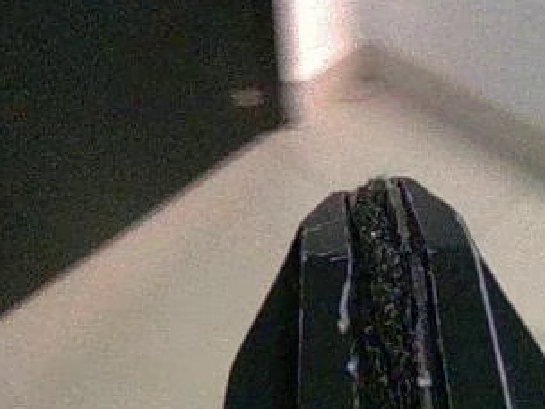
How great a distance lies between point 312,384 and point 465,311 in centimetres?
1.8

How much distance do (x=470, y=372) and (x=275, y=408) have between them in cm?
1.9

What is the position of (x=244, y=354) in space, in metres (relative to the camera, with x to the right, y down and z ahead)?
(-0.003, 0.016, 0.083)

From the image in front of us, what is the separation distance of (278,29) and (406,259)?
112.4 centimetres

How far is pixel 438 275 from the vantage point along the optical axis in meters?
0.079

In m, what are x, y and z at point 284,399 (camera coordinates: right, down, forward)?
(0.001, 0.019, 0.073)

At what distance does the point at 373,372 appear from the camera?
71 mm

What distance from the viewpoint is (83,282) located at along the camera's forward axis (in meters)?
1.131

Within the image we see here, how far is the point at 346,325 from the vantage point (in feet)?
0.249

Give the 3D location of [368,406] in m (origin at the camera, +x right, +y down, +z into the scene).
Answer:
(0.009, 0.018, 0.069)

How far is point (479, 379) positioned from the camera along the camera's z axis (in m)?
0.071

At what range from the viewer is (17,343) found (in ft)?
3.520

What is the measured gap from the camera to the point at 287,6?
1152 mm

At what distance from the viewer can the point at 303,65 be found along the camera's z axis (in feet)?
4.157

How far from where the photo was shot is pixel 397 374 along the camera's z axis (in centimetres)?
7.1
